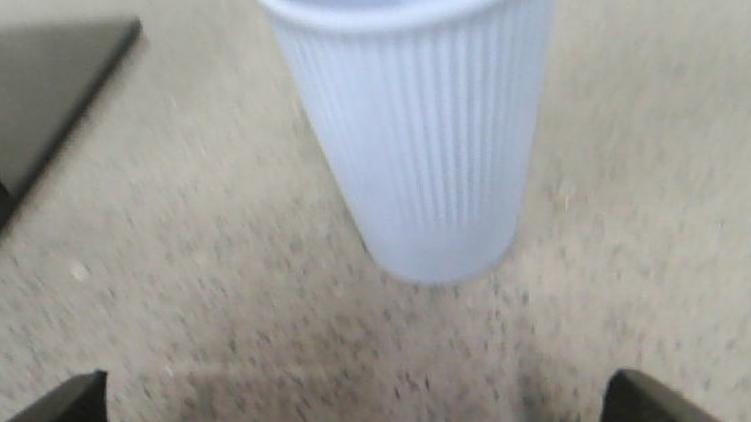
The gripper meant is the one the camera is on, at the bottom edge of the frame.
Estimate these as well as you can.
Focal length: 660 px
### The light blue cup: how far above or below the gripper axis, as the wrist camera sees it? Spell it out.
Up sixty-three millimetres

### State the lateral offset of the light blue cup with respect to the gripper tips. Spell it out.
Right eleven millimetres

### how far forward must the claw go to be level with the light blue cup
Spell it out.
Fifty-three millimetres

